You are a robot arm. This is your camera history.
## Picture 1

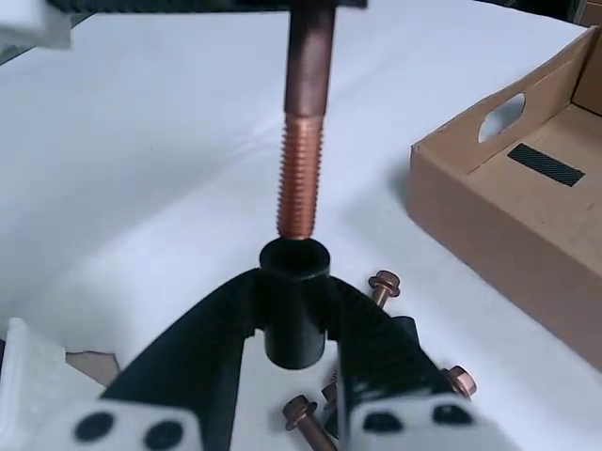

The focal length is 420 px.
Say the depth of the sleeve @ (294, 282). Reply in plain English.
Relative to the camera, the sleeve @ (294, 282) sits at a depth of 4.3 in.
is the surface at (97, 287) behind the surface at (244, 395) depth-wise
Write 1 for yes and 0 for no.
1
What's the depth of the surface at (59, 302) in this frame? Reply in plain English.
Judging by eye, the surface at (59, 302) is 11.1 in from the camera.
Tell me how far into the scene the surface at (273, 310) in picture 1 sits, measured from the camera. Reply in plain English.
The distance between the lens and the surface at (273, 310) in picture 1 is 4.6 in.
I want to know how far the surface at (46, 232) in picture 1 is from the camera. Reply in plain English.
The camera is separated from the surface at (46, 232) in picture 1 by 12.6 in.
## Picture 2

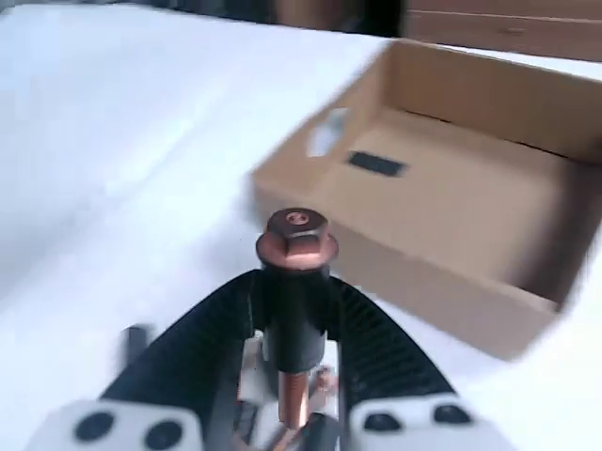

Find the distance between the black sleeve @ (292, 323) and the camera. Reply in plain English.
The distance from the camera to the black sleeve @ (292, 323) is 4.7 in.
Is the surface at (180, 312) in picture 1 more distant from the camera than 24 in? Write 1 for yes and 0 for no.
0
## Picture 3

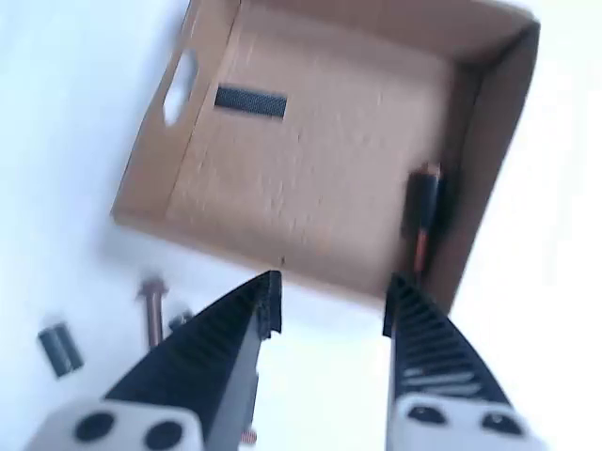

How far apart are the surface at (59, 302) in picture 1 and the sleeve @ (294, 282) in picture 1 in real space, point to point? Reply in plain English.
distance from the surface at (59, 302) in picture 1 to the sleeve @ (294, 282) in picture 1 is roughly 9.4 in
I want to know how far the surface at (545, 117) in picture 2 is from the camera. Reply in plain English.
The z-distance from the camera to the surface at (545, 117) in picture 2 is 12.7 in.
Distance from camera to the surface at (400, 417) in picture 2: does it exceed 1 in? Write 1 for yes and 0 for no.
1
